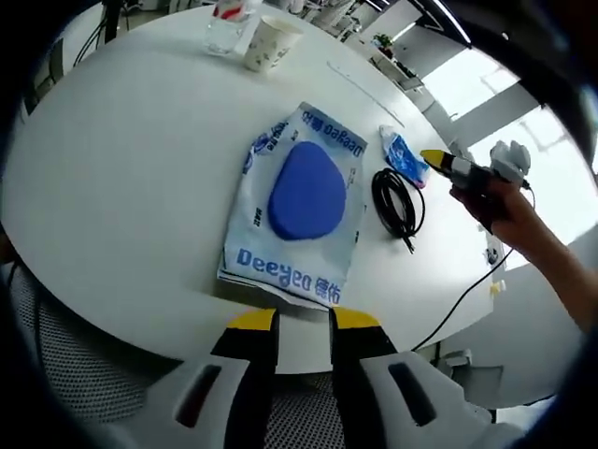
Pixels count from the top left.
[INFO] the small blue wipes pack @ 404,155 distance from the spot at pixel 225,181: 13 in.
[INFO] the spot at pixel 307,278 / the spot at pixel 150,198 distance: 5 in.
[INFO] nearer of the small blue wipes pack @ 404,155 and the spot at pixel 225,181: The spot at pixel 225,181.
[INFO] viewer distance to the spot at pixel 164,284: 4 in.
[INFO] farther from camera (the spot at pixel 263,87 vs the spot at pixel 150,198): The spot at pixel 263,87.
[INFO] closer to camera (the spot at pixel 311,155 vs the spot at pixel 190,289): The spot at pixel 190,289.
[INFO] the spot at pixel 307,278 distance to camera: 6 in.
